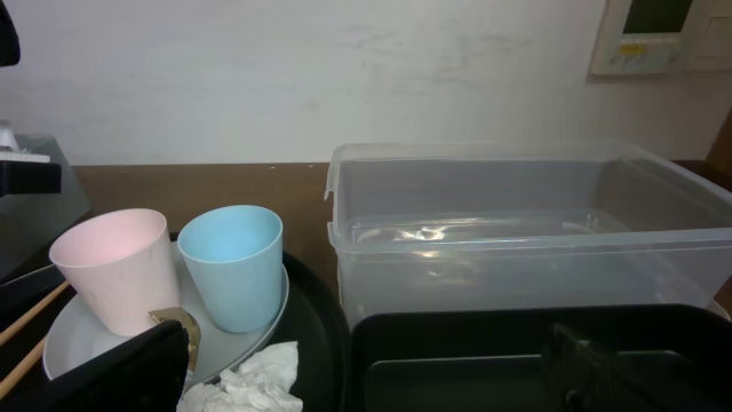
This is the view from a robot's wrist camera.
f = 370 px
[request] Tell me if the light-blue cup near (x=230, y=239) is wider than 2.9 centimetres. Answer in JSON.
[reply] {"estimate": true}
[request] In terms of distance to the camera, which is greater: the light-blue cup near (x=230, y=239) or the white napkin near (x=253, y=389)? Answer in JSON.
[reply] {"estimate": "light-blue cup"}
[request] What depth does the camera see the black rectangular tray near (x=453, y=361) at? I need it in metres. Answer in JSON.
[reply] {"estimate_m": 0.286}
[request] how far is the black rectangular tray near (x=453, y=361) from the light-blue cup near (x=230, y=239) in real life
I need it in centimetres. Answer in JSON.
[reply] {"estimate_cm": 20.8}
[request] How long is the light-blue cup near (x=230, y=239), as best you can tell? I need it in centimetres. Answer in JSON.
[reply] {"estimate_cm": 10.2}
